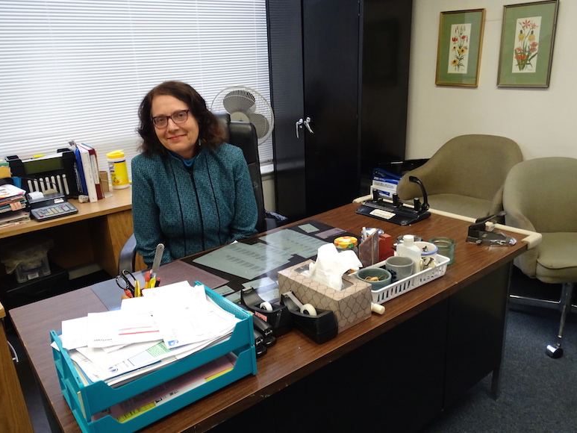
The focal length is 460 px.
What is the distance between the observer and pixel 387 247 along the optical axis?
4.73ft

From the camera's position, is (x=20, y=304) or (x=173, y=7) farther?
(x=173, y=7)

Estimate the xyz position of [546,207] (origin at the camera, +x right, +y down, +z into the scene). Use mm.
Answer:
(1387, -50, 2513)

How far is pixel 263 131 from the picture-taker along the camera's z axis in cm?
295

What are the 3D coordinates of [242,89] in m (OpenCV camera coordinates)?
(-0.28, -0.78, 2.81)

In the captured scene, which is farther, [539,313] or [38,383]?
[539,313]

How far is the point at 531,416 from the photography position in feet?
6.05

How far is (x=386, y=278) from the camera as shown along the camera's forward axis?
1.25 metres

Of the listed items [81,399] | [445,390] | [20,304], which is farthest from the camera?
[20,304]

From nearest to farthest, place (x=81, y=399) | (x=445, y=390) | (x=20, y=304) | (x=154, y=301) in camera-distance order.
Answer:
(x=81, y=399) < (x=154, y=301) < (x=445, y=390) < (x=20, y=304)

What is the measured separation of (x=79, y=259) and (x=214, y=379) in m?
2.27

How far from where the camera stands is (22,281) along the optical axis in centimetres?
245

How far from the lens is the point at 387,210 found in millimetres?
1883

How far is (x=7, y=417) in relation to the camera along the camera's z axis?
1544 mm

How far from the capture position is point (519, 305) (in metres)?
2.66

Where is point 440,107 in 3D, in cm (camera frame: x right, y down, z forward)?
(108, -77, 330)

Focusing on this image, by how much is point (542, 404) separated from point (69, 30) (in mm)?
3064

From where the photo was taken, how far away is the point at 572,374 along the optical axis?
209 cm

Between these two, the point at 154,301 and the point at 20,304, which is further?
the point at 20,304

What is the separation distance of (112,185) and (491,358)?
2188mm

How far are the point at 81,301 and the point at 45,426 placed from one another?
890 mm

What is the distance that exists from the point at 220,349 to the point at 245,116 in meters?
2.13

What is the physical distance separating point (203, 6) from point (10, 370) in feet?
8.57
